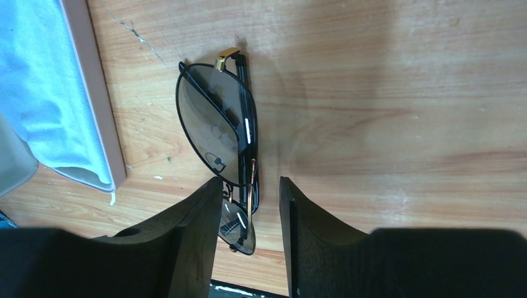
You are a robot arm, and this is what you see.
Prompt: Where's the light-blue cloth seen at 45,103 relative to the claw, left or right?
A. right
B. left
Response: B.

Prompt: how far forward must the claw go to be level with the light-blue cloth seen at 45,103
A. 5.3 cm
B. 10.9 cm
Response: A.

